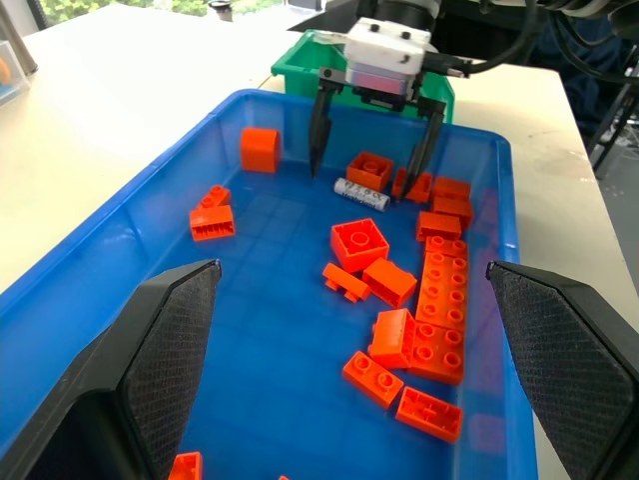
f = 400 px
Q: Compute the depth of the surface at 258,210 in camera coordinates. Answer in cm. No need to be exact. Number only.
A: 32
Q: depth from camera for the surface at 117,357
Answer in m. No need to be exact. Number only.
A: 0.06
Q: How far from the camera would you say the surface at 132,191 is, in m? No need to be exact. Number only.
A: 0.24
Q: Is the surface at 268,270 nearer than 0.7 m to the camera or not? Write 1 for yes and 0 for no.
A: 1
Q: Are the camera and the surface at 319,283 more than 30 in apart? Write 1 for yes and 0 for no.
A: 0
